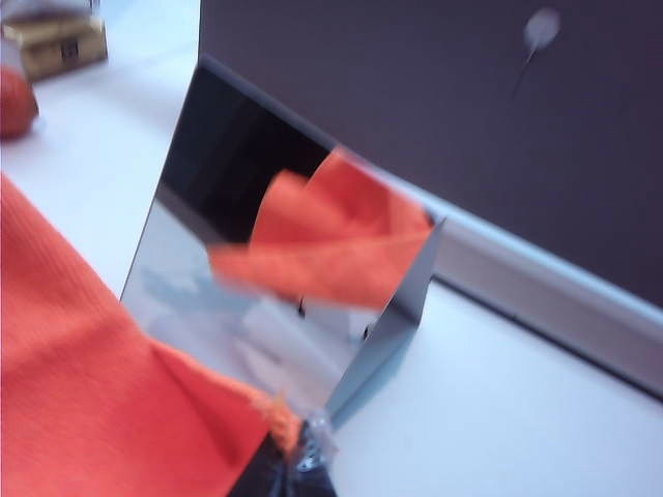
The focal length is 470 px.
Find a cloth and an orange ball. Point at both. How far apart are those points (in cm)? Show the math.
Cloth: at (337, 237), depth ≈ 29.4 cm
Orange ball: at (19, 109), depth ≈ 51.4 cm
Gap across the image ≈ 37.5 cm
Depth gap = 51.4 - 29.4 = 22.0 cm
Straight-line distance = √(gap across the image² + depth gap²) = √(37.5² + 22.0²) = 43.5 cm
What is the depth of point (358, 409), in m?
0.410
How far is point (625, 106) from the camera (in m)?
0.479
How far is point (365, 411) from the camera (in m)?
0.411
